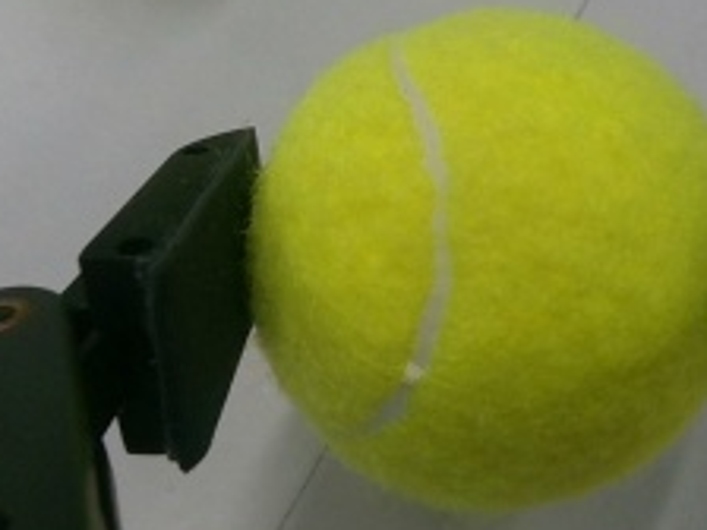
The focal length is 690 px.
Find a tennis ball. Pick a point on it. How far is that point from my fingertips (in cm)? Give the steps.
Where the fingertips would meet: pixel (474, 206), depth: about 10.8 cm
Tennis ball: pixel (503, 253), depth: about 7.7 cm
Ahead = object depth - fingertip depth = 7.7 - 10.8 = -3.1 cm
Right of the fingertips: about 0.2 cm
Down from the fingertips: about 0.7 cm
Total distance = sqrt(ahead^2 + right^2 + down^2) = sqrt((-3.1)^2 + 0.2^2 + 0.7^2) = 3.2 cm
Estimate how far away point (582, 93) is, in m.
0.08
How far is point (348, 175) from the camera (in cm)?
8.3
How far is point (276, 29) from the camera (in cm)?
15.6
